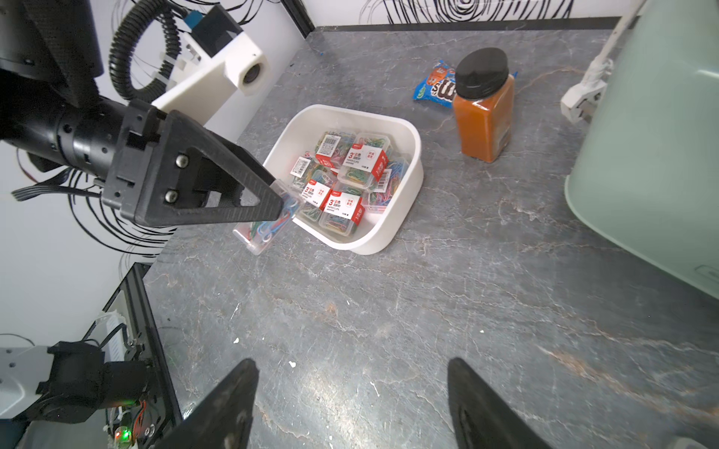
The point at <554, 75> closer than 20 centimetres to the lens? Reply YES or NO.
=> NO
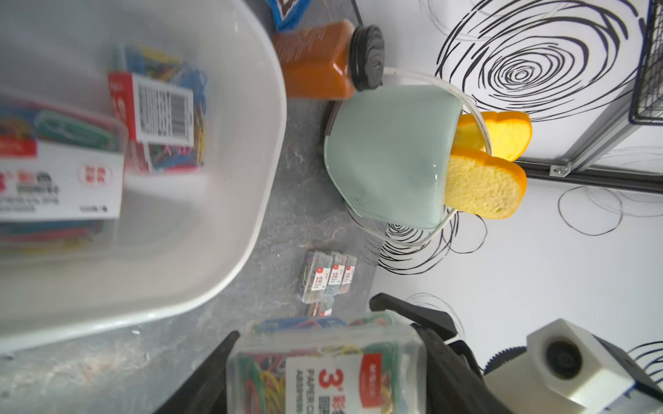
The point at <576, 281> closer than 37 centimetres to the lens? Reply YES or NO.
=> NO
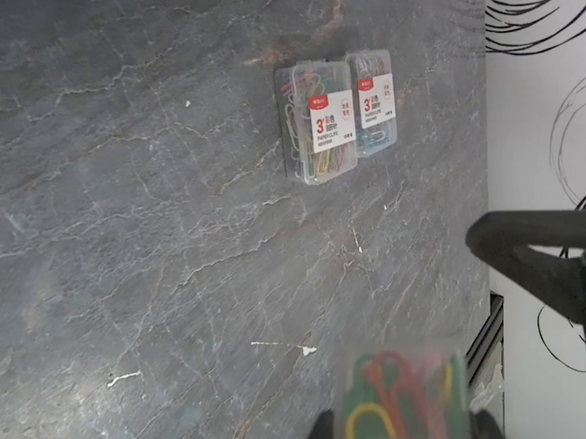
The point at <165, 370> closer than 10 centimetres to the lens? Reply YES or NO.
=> NO
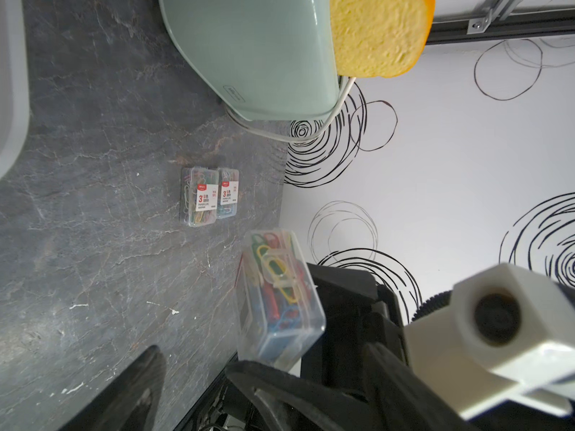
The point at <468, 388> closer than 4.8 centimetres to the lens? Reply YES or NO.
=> NO
